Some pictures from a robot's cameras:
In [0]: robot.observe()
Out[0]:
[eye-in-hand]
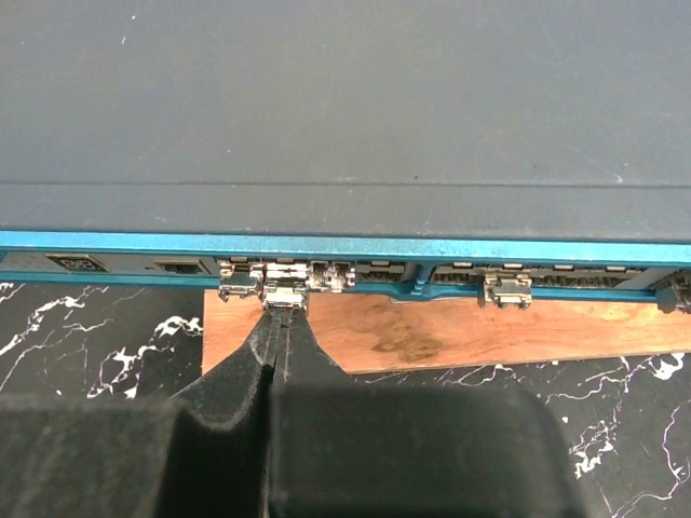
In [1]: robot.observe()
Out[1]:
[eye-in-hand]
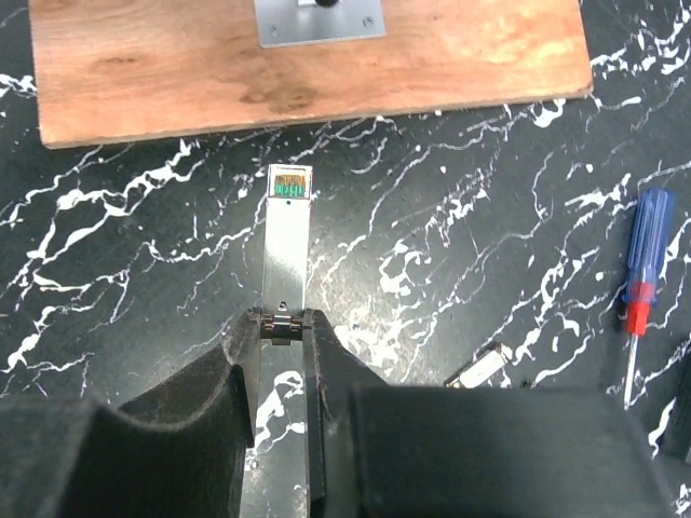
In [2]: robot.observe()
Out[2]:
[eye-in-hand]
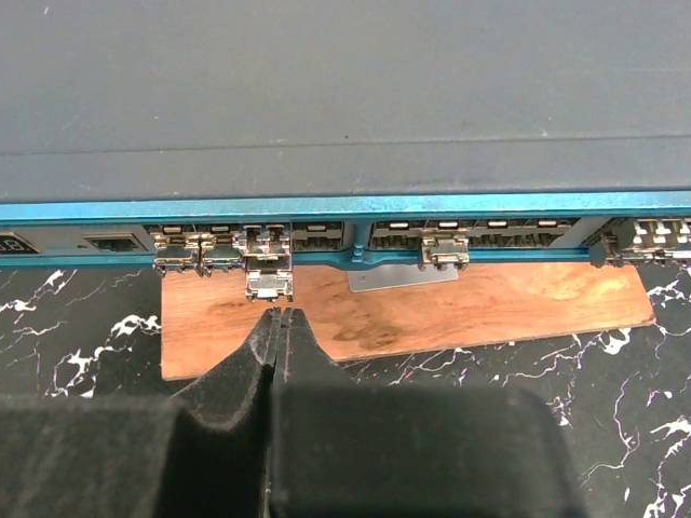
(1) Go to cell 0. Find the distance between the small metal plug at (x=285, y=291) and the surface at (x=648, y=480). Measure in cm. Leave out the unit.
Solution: 39.6
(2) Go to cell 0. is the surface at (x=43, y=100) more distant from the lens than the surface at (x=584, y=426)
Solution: no
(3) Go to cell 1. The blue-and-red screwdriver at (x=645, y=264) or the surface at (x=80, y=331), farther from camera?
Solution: blue-and-red screwdriver at (x=645, y=264)
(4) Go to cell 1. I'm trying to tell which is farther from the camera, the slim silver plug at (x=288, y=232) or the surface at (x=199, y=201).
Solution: surface at (x=199, y=201)
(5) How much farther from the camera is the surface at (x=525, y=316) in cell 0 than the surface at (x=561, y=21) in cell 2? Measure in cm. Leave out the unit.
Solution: 28.3
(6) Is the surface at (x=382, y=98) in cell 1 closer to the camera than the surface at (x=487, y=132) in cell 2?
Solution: no
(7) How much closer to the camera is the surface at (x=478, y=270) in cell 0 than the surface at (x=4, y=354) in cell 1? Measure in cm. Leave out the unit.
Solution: 18.6
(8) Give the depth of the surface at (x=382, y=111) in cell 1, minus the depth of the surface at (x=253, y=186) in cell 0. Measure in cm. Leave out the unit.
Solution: 24.8
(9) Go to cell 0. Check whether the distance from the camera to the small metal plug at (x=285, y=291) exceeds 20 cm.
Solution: no
